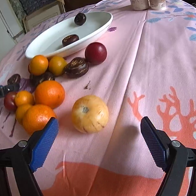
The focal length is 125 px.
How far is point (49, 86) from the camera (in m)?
0.16
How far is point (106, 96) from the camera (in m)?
0.17
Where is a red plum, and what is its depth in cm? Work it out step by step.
Location: (95, 53)
Edges: (84, 55), (106, 51)
Size in pixels = sqrt((106 - 84)**2 + (55 - 51)**2) = 22 px
Real size ~ 3.8 cm
Depth = focal length * real size / size in pixels = 125 * 3.8 / 22 = 21.6 cm
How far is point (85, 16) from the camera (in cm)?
35.2
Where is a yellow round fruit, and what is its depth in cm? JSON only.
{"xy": [90, 113], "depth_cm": 12.2}
